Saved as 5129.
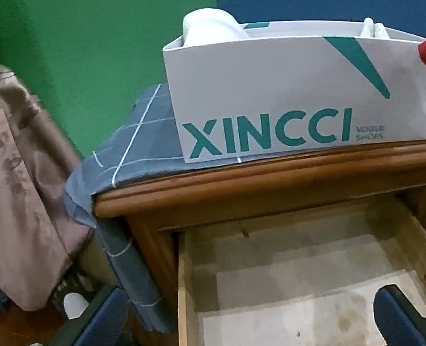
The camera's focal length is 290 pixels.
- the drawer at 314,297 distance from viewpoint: 36.8 cm
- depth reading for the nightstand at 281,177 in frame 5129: 27.1 cm
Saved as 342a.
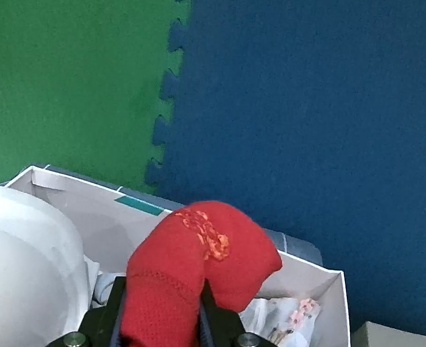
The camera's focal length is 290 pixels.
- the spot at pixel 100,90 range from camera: 42.4 cm
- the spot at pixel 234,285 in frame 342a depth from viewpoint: 12.2 cm
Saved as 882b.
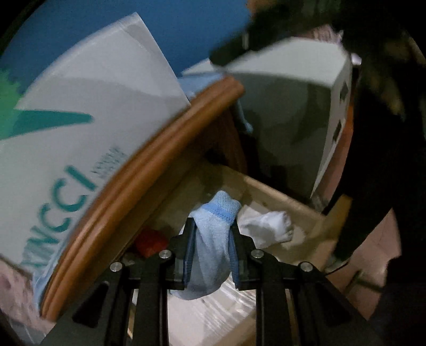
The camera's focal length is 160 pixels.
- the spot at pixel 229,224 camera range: 11.2 cm
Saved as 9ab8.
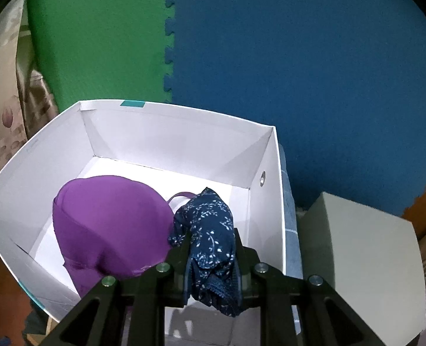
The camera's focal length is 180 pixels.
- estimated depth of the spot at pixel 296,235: 23.0 cm
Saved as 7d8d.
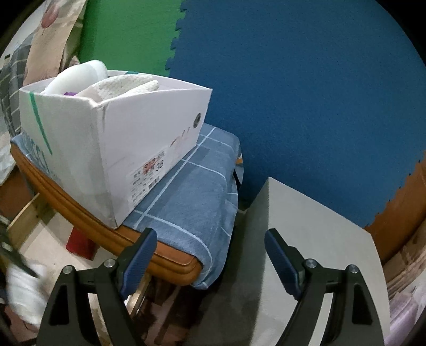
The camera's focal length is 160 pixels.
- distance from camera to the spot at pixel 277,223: 26.3 cm
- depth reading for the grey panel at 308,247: 23.5 cm
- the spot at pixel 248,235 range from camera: 32.7 cm
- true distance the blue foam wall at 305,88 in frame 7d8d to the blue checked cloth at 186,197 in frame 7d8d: 43.3 cm
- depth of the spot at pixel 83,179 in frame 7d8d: 10.3 cm
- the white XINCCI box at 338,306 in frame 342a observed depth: 20.1 cm
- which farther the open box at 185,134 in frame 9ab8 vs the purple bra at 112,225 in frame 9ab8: the open box
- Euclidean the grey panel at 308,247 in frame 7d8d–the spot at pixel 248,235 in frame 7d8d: 13.1 cm
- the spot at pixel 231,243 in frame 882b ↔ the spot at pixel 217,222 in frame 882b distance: 2.0 cm
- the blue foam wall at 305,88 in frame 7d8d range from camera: 34.1 cm
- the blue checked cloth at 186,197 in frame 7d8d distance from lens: 19.8 cm
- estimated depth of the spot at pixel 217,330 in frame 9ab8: 13.5 cm
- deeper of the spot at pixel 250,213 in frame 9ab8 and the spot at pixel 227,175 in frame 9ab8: the spot at pixel 227,175 in frame 9ab8
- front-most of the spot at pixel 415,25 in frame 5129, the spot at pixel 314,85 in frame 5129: the spot at pixel 314,85 in frame 5129
